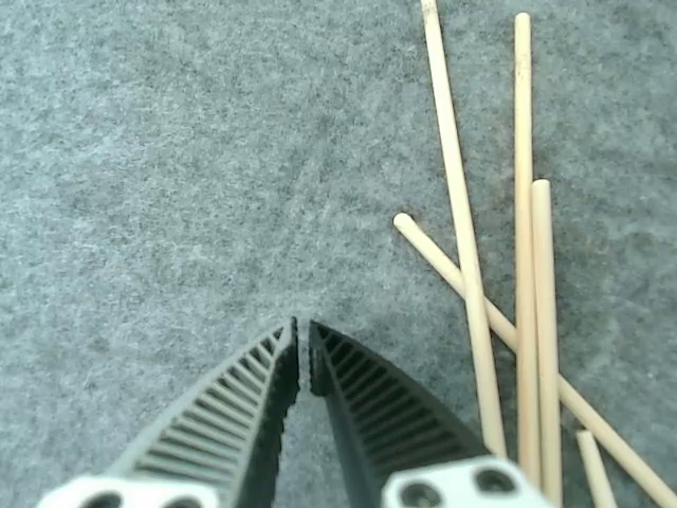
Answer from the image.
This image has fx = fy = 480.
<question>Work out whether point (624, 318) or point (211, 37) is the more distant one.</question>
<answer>Point (211, 37).</answer>
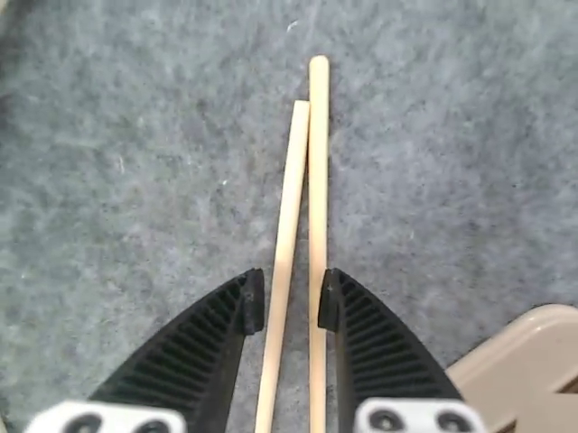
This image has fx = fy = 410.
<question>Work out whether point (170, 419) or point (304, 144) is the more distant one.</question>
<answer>Point (304, 144).</answer>
